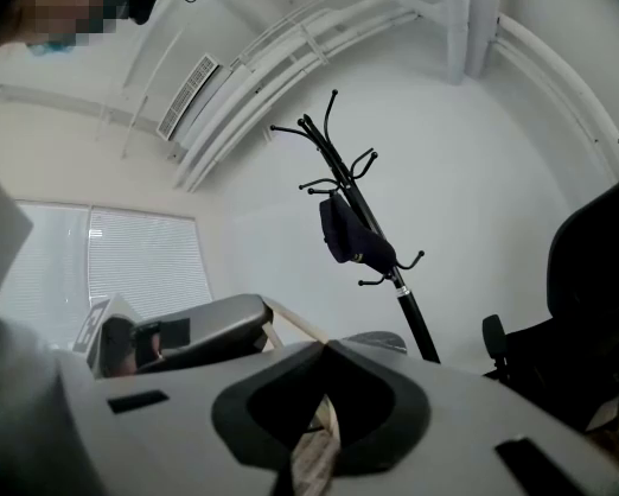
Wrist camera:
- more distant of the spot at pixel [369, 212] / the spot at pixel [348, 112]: spot at pixel [348, 112]
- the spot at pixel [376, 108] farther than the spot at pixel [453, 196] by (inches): 9.4
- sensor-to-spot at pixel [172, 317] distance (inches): 4.0
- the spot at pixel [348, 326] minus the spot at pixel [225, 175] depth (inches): -33.8
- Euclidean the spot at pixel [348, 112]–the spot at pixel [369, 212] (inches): 48.0
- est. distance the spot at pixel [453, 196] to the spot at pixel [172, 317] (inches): 50.2
